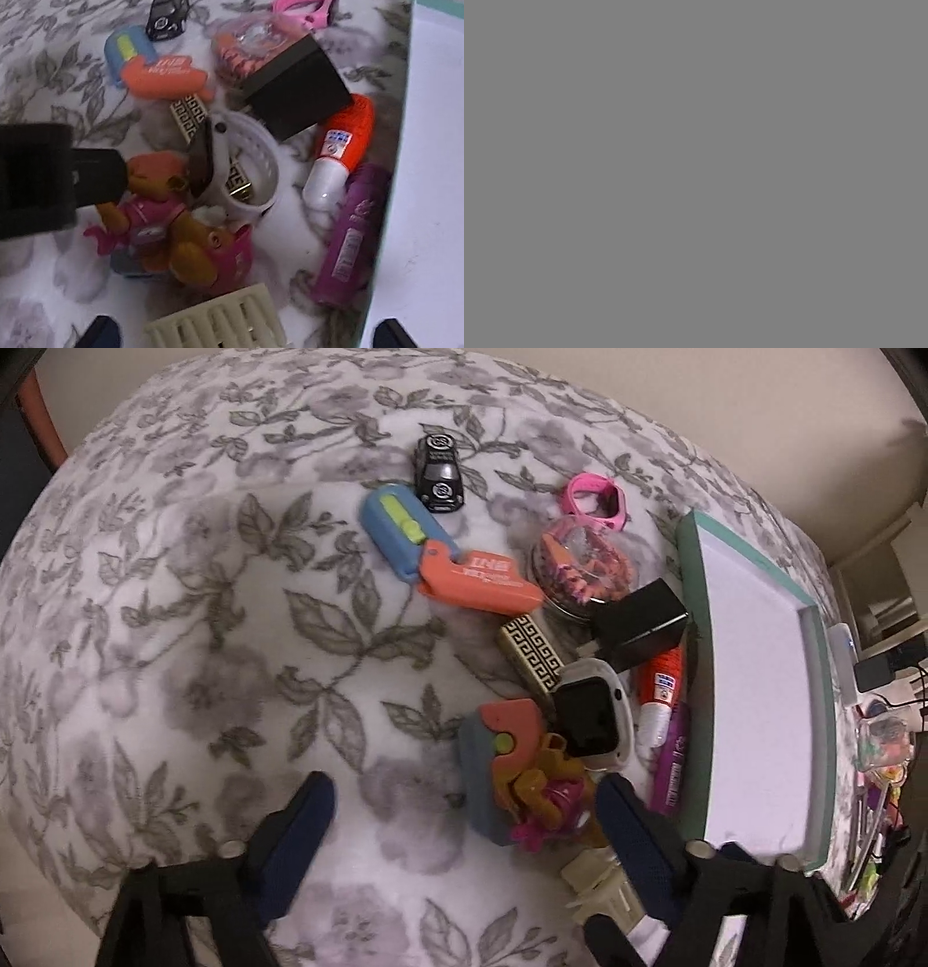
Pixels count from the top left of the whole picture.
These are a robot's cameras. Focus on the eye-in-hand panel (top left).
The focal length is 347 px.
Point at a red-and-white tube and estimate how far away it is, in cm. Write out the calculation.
Location: (342, 153)
Endpoints: (316, 147), (360, 160)
Span in the image = √((360 − 316)² + (160 − 147)²) = 46 px
Physical span ≈ 2.5 cm
Depth = focal length × physical span / span in the image = 347 × 2.5 / 46 = 18.9 cm
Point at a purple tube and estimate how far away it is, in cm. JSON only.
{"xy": [350, 238], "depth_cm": 16.7}
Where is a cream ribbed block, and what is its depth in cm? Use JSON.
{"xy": [218, 347], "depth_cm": 12.5}
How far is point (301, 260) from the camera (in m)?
0.177
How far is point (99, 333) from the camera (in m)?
0.093
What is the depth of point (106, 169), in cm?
11.4
